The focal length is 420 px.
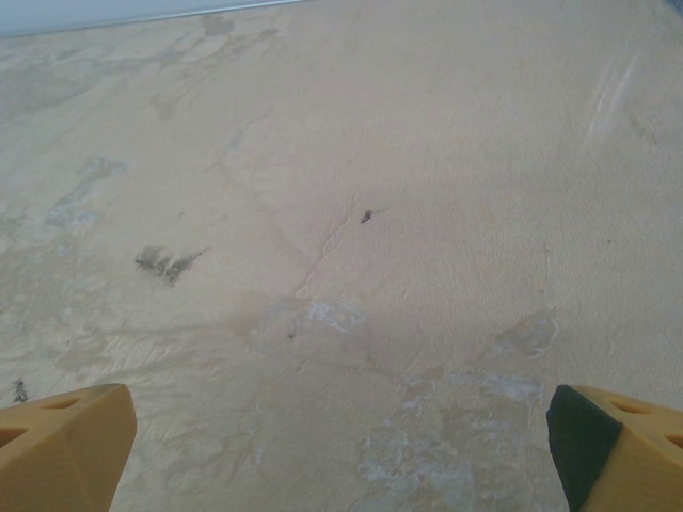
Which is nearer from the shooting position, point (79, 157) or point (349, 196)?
point (349, 196)

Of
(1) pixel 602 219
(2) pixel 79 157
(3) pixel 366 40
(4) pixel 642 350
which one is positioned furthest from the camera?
(3) pixel 366 40

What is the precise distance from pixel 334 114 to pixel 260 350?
6.09 inches

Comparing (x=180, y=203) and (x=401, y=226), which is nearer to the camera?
(x=401, y=226)

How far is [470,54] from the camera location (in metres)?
0.282

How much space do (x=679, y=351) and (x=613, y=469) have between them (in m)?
0.107

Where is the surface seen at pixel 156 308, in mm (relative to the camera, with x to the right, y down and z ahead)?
(-81, 24, 185)

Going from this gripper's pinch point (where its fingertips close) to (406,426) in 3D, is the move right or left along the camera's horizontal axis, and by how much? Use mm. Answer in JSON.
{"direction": "right", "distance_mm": 22}

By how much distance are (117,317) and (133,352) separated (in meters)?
0.021

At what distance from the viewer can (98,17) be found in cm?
38.2

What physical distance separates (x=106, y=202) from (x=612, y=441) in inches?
9.59

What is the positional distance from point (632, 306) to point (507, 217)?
6.2 centimetres

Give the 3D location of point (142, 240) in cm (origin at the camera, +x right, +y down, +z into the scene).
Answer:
(-9.9, -0.6, 21.0)

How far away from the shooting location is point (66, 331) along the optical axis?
18.2 cm

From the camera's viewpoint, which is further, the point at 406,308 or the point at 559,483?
the point at 406,308

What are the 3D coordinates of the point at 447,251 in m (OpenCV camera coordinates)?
(0.048, -0.001, 0.187)

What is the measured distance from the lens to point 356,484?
0.135 metres

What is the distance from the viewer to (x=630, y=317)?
0.160 meters

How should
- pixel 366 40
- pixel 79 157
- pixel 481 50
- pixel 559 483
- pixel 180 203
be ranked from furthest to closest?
1. pixel 366 40
2. pixel 481 50
3. pixel 79 157
4. pixel 180 203
5. pixel 559 483

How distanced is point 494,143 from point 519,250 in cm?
7.2

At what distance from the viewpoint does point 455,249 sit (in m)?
0.187

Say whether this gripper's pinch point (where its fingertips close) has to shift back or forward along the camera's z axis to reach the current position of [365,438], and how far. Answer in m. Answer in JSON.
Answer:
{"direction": "forward", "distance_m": 0.050}

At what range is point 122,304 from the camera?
18.8cm

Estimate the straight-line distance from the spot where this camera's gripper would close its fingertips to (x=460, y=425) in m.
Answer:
0.069

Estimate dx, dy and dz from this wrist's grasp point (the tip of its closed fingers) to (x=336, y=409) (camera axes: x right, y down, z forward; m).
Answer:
(-0.002, 0.022, 0.057)

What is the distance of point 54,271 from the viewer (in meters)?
0.204

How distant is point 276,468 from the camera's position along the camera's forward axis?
5.54 inches
